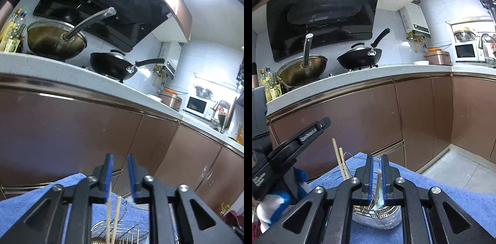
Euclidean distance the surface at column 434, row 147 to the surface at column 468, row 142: 0.36 metres.
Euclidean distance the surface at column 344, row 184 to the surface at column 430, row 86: 0.71 metres.
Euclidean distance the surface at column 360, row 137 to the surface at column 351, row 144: 0.05 metres.
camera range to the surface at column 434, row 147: 0.80 metres.
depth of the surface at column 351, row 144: 0.49 metres.
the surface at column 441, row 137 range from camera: 0.81 metres.
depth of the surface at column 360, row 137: 0.50 metres.
